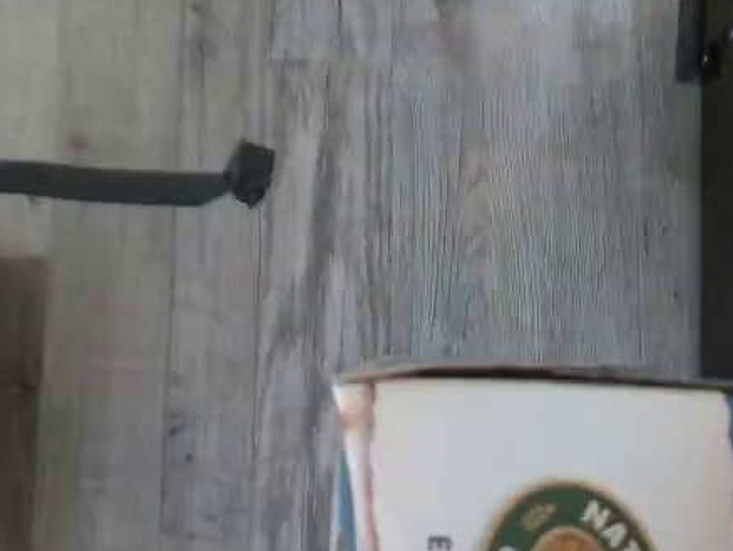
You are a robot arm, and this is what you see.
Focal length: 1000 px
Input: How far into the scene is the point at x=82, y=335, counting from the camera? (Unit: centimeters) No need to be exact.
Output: It's roughly 53 cm from the lens.
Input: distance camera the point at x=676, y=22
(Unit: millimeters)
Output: Estimated at 556 mm.
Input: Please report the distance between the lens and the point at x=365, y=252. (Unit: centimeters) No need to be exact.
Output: 54 cm or so.
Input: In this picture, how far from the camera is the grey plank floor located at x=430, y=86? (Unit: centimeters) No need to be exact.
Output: Roughly 55 cm from the viewpoint.
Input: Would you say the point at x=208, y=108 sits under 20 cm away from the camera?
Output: No
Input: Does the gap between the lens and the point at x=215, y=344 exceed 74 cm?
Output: No
